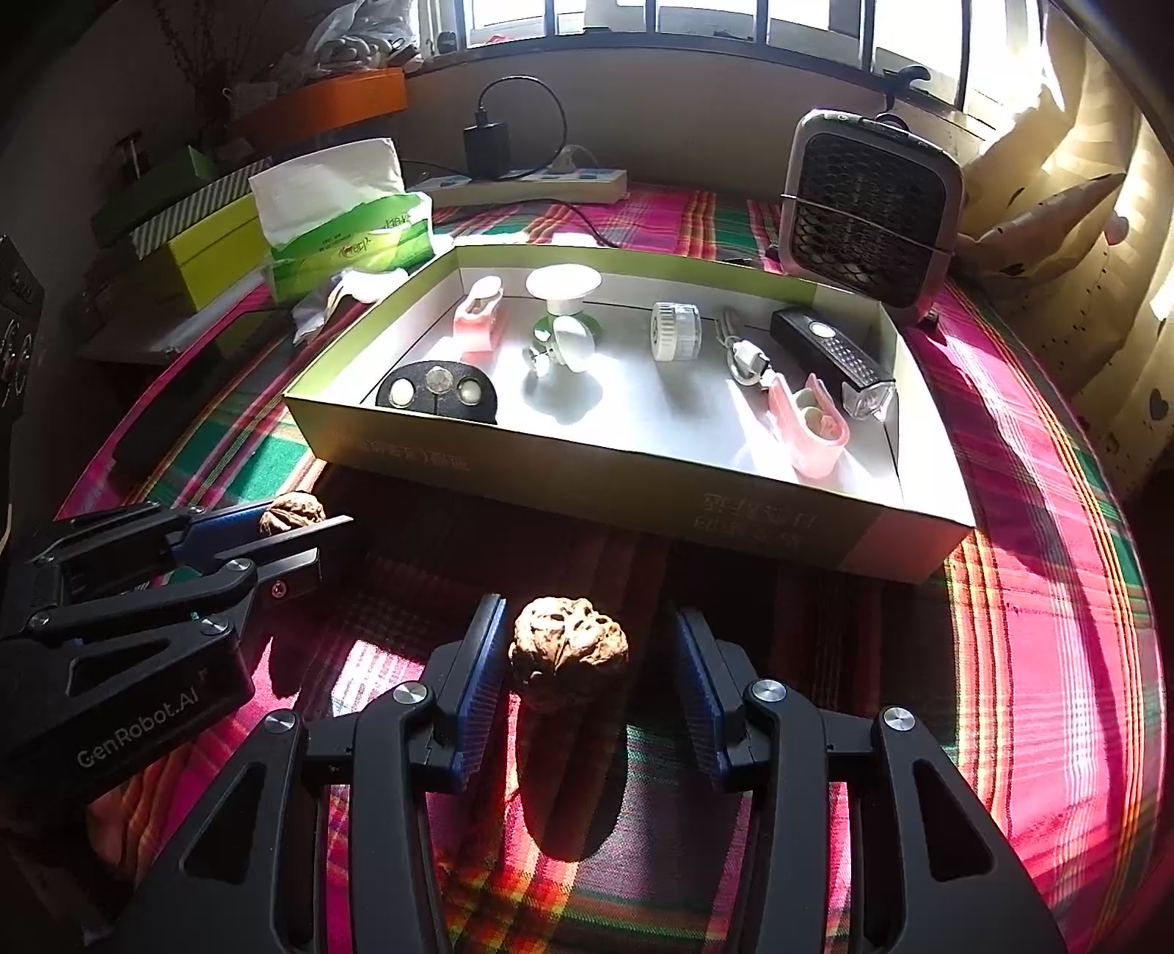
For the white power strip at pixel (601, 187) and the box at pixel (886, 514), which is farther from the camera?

My answer is the white power strip.

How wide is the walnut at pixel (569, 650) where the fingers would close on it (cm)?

Something like 2.7 cm.

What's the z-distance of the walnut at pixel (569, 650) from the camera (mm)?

It's 93 mm away.

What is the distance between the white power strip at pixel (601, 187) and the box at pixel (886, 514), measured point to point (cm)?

It's about 41.5 cm.

